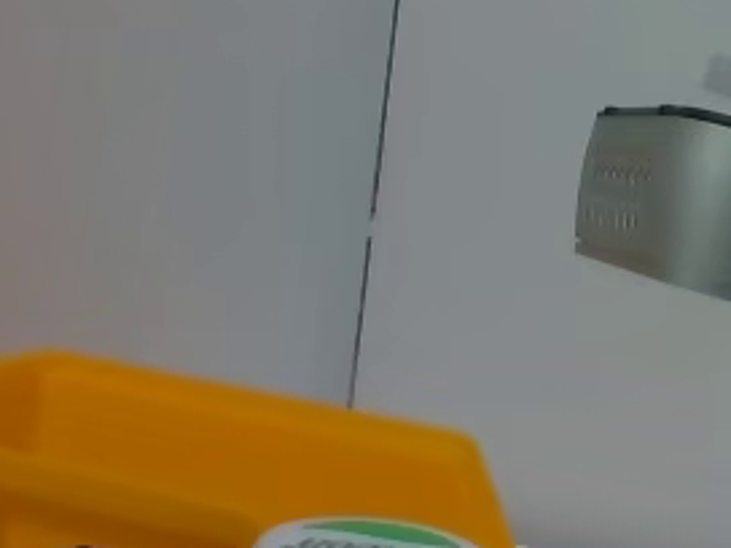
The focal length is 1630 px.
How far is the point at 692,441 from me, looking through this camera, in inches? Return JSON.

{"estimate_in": 33.8}

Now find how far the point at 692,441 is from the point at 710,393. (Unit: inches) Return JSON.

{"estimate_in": 1.1}

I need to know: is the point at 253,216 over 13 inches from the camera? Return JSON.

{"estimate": true}

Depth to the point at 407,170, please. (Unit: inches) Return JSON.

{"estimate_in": 36.2}

